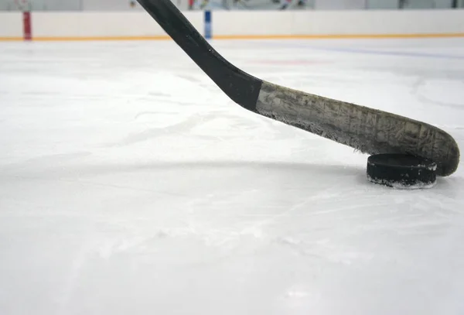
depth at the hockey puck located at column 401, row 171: 39 in
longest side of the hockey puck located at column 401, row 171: 3 in
